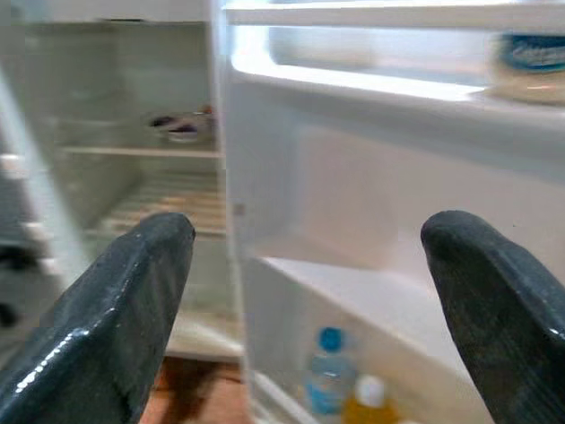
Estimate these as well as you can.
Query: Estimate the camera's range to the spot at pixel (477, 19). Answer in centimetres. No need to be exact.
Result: 19 cm
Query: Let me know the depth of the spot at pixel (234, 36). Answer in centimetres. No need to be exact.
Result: 32 cm
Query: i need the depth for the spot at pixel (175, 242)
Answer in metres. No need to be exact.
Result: 0.09 m
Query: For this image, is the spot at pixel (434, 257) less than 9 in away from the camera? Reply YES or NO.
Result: YES
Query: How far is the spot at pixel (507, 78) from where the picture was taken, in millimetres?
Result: 198 mm
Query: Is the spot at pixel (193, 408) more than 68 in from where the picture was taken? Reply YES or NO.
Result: NO
